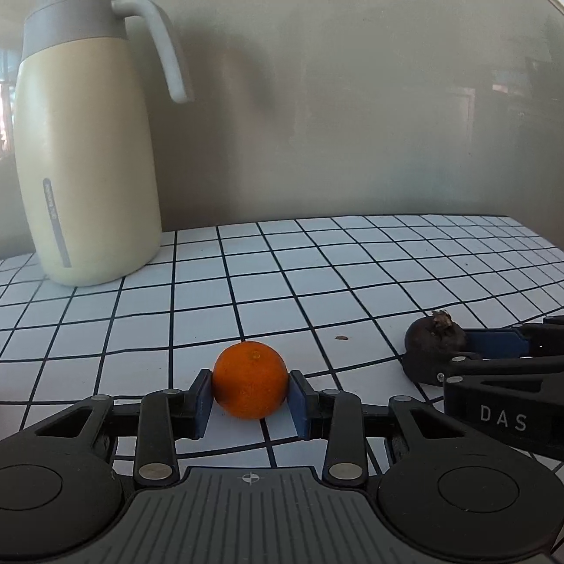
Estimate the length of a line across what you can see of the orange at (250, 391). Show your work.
Actual size ~ 3.6 cm
Edge pixels: (250, 341), (250, 420)
Size in pixels = 420 - 341 = 79 px
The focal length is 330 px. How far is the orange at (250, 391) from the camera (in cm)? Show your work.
Depth = focal length * actual size / size in pixels = 330 * 3.6 / 79 = 15.0 cm
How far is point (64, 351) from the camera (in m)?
0.205
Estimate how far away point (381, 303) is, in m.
0.245
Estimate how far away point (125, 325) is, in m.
0.229
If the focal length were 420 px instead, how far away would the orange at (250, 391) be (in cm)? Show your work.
Depth = focal length * actual size / size in pixels = 420 * 3.6 / 79 = 19.1 cm
